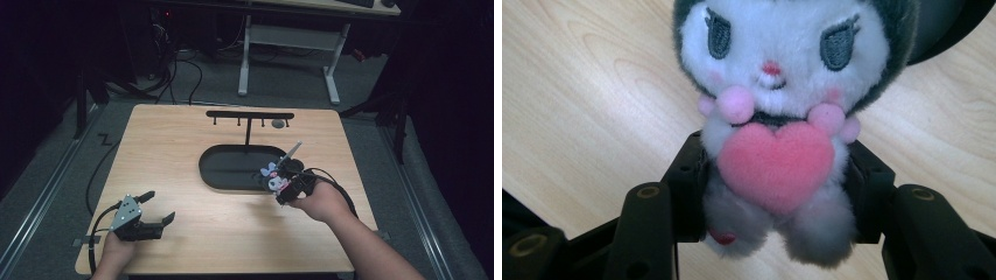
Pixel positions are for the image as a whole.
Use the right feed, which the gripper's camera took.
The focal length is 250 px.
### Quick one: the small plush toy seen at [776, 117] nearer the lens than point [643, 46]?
yes

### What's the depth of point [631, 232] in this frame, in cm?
approximately 5.3 centimetres

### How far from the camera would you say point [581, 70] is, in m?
approximately 0.191 metres

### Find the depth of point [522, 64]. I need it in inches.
approximately 7.5 inches

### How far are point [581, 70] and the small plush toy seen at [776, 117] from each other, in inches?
approximately 7.5 inches

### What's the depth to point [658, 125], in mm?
approximately 193 millimetres

